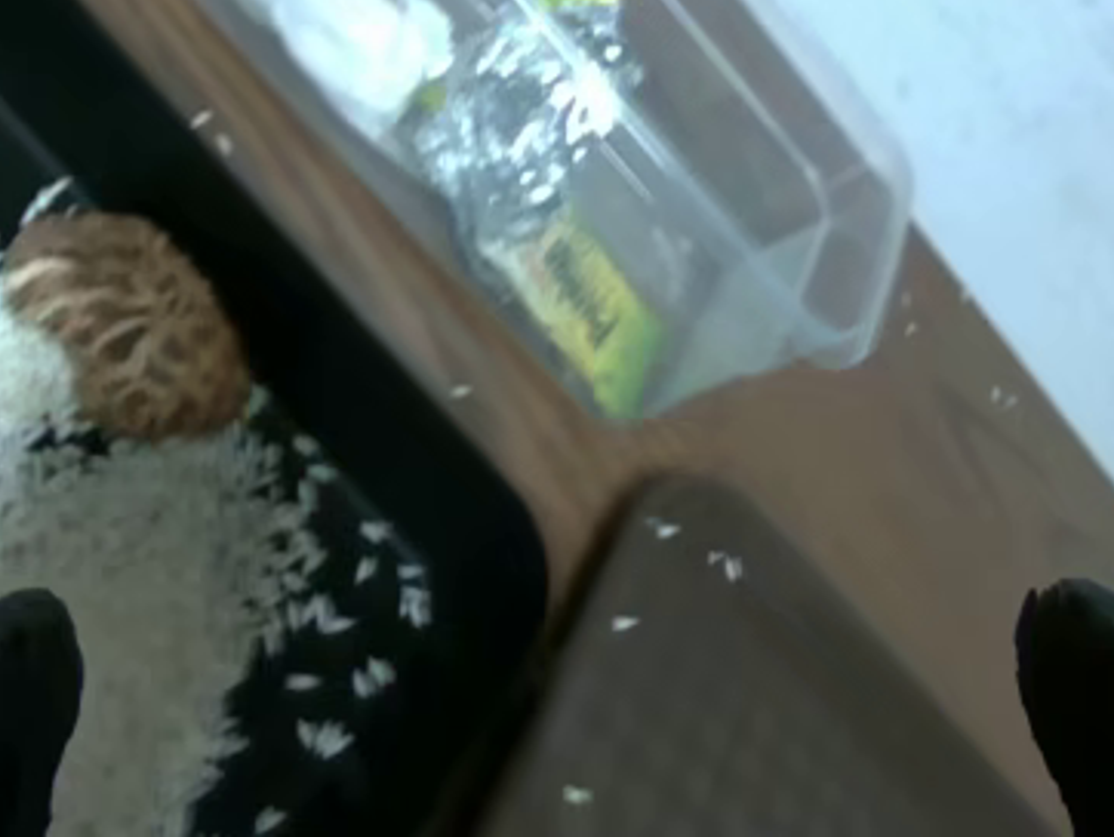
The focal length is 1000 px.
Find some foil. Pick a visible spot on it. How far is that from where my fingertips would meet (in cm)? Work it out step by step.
Where the fingertips would meet: pixel (543, 639), depth ≈ 9.5 cm
Foil: pixel (540, 78), depth ≈ 33.6 cm
Forward = object depth - fingertip depth = 33.6 - 9.5 = 24.1 cm
Right of the fingertips ≈ -0.3 cm
Down from the fingertips ≈ -10.3 cm
Straight-line distance = √(forward² + right² + down²) = √(24.1² + (-0.3)² + (-10.3)²) = 26.2 cm
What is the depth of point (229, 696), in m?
0.228
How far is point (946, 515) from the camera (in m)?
0.473
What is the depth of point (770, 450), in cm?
40.6
